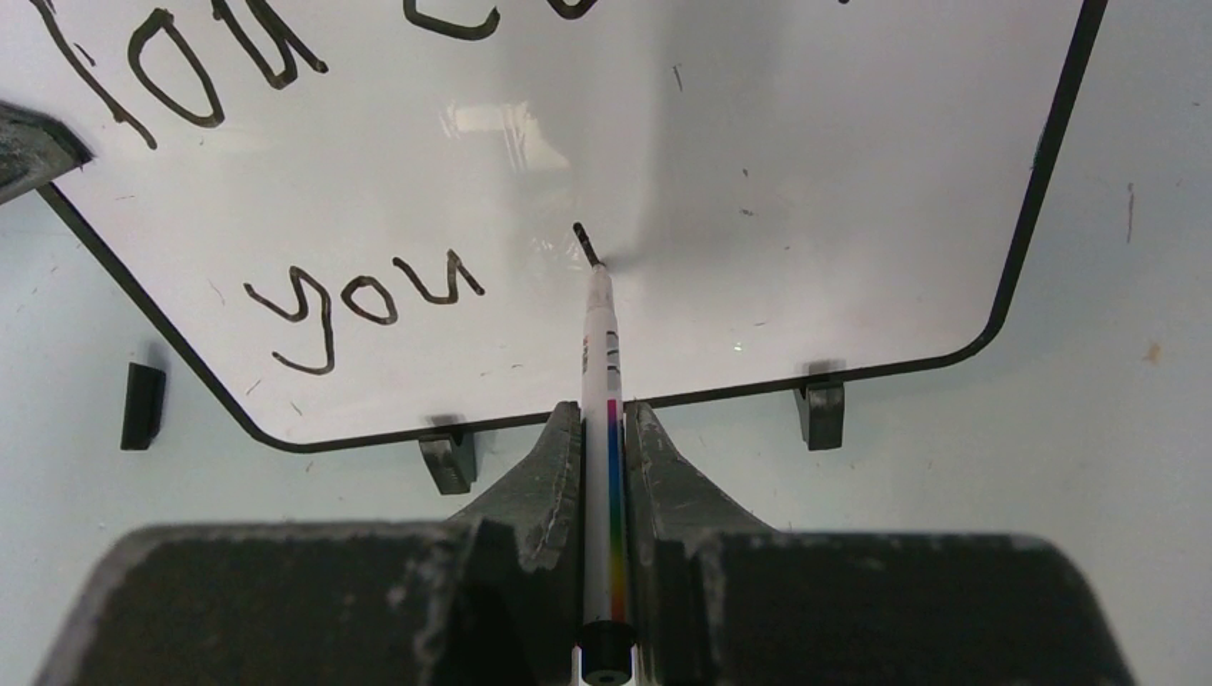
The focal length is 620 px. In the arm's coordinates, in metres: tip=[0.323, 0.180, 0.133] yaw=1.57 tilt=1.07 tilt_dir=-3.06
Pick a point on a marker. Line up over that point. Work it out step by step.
Marker: at (608, 635)
Going straight down, the gripper lands at: (609, 416)
Gap right in the picture ≈ 0.009 m
Gap up in the picture ≈ -0.035 m
Picture right, in the arm's axes = (cos(yaw), sin(yaw)) = (cos(1.57), sin(1.57)) = (0.001, 1.000)
Picture up, in the arm's axes = (-sin(yaw), cos(yaw)) = (-1.000, 0.001)
Move = gap right × picture right + gap up × picture up = 0.009 × (0.001, 1.000) + (-0.035) × (-1.000, 0.001) = (0.035, 0.009) m
Target = tip + move = (0.323, 0.180) + (0.035, 0.009) = (0.358, 0.189) m
Distance to move = √(0.035² + 0.009²) = 0.036 m
Lined up already (within 0.02 m)? 0.036 ≥ 0.02, so no
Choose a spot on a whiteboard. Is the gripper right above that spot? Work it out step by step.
Whiteboard: at (781, 146)
Going straight down, the gripper lands at: (609, 416)
Gap right in the picture ≈ 0.046 m
Gap up in the picture ≈ 0.074 m
Picture right, in the arm's axes = (cos(yaw), sin(yaw)) = (cos(1.57), sin(1.57)) = (0.001, 1.000)
Picture up, in the arm's axes = (-sin(yaw), cos(yaw)) = (-1.000, 0.001)
Move = gap right × picture right + gap up × picture up = 0.046 × (0.001, 1.000) + 0.074 × (-1.000, 0.001) = (-0.074, 0.046) m
Target = tip + move = (0.323, 0.180) + (-0.074, 0.046) = (0.249, 0.226) m
Distance to move = √((-0.074)² + 0.046²) = 0.087 m
Lined up (within 0.02 m)? 0.087 ≥ 0.02, so no
